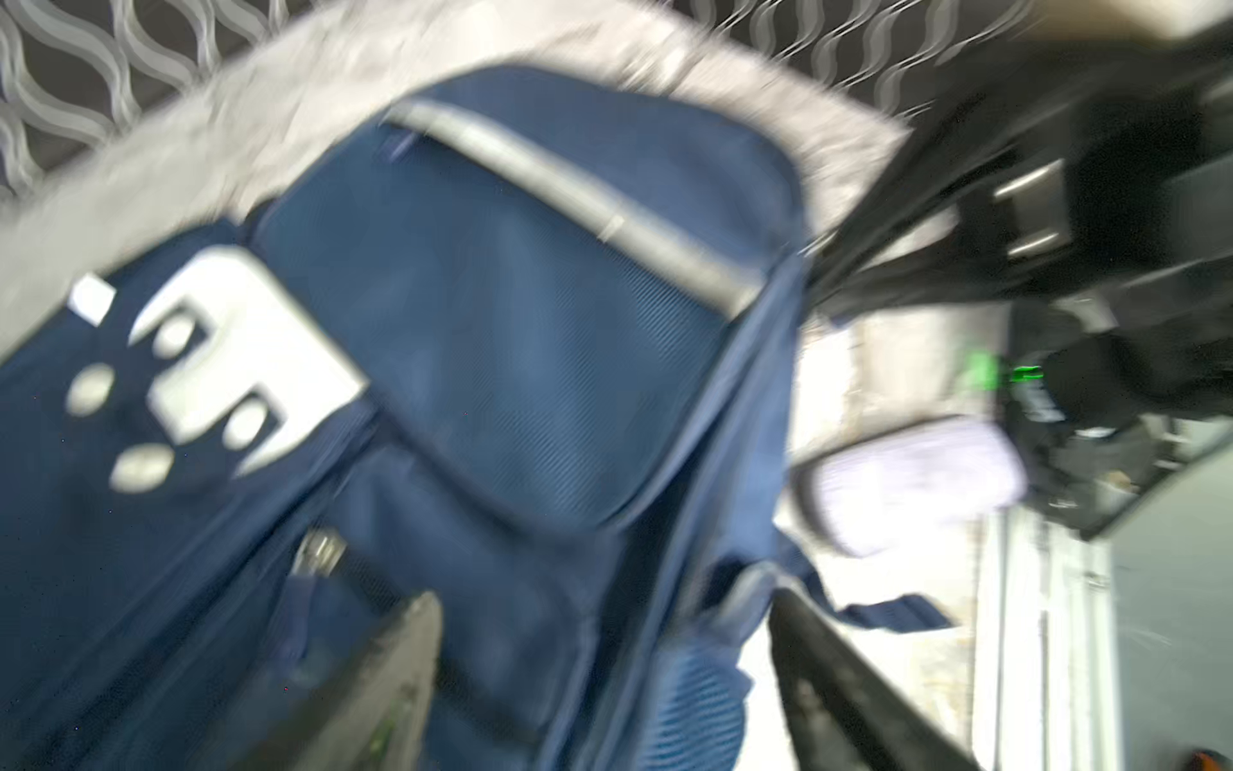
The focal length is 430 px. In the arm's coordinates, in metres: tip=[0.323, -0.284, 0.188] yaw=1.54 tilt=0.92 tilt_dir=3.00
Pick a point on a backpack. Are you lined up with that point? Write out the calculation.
Backpack: pixel (451, 381)
Going straight down, the gripper lands at: (568, 600)
Error right in the image ≈ -0.056 m
Error up in the image ≈ 0.077 m
Image right, in the arm's axes = (cos(yaw), sin(yaw)) = (cos(1.54), sin(1.54)) = (0.031, 1.000)
Image up, in the arm's axes = (-sin(yaw), cos(yaw)) = (-1.000, 0.031)
Move = error right × image right + error up × image up = -0.056 × (0.031, 1.000) + 0.077 × (-1.000, 0.031) = (-0.079, -0.054) m
Goal = tip + move = (0.323, -0.284) + (-0.079, -0.054) = (0.244, -0.338) m
Distance to move = √((-0.079)² + (-0.054)²) = 0.096 m
Lined up (within 0.02 m)? 0.096 ≥ 0.02, so no
